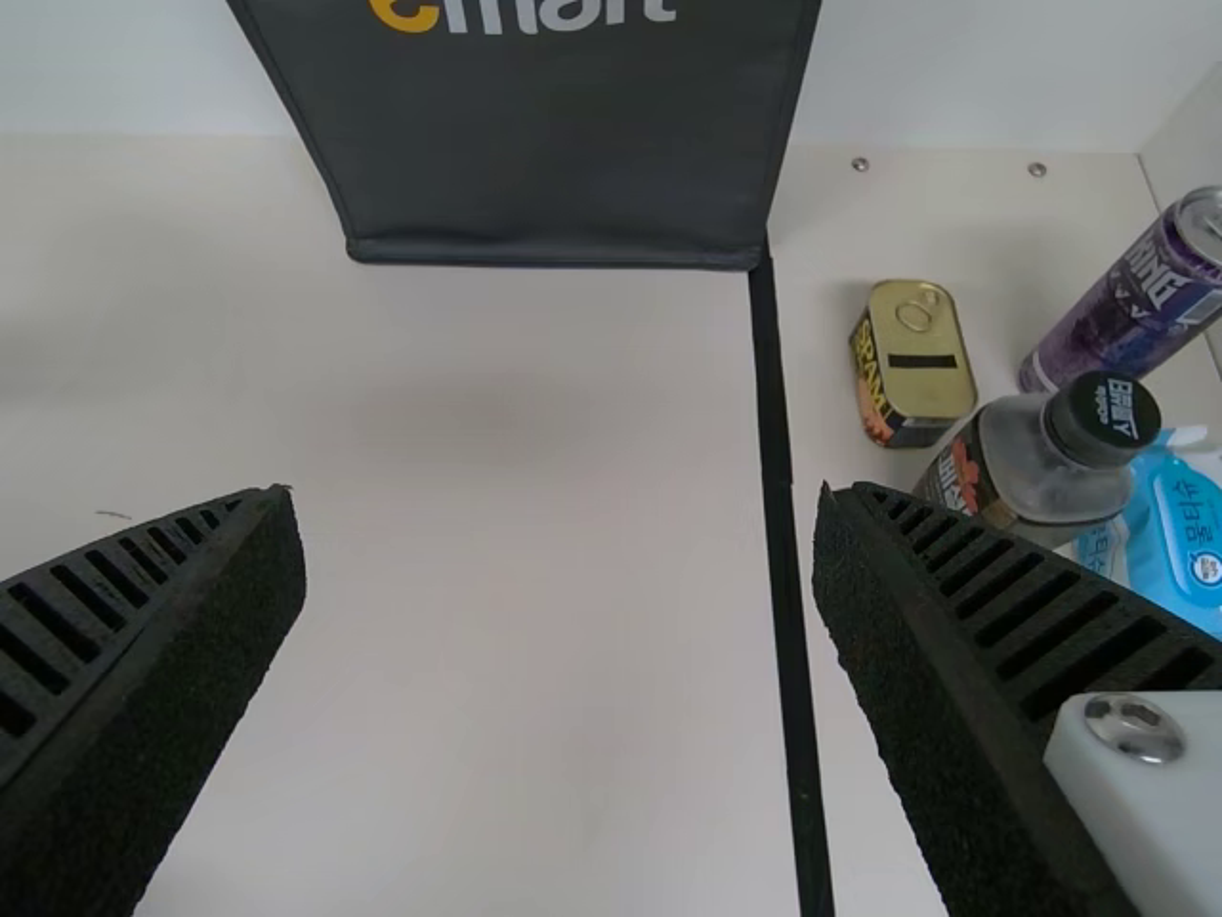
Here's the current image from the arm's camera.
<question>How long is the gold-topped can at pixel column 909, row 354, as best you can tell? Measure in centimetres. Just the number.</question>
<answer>11.0</answer>
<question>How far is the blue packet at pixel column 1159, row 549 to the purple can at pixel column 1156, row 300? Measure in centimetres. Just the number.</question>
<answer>13.4</answer>
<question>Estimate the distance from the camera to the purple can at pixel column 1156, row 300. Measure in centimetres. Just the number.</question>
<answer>40.0</answer>
